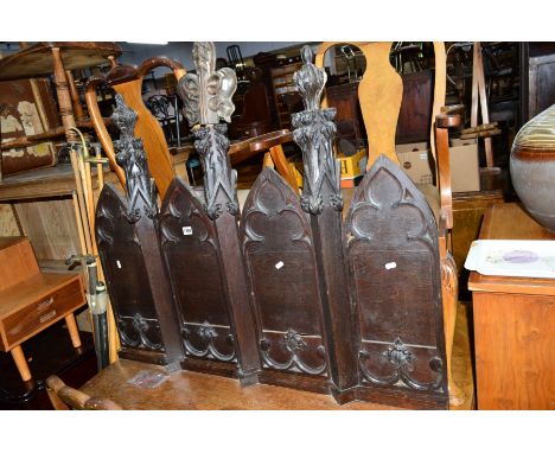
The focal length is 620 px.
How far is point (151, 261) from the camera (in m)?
1.869
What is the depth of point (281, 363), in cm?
177.1
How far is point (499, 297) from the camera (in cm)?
150.6
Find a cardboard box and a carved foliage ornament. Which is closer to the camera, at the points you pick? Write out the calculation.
Cardboard box: pixel (458, 164), depth ≈ 271.7 cm
Carved foliage ornament: pixel (316, 140), depth ≈ 154.4 cm
Comparison: 154.4 < 271.7
Closer: carved foliage ornament
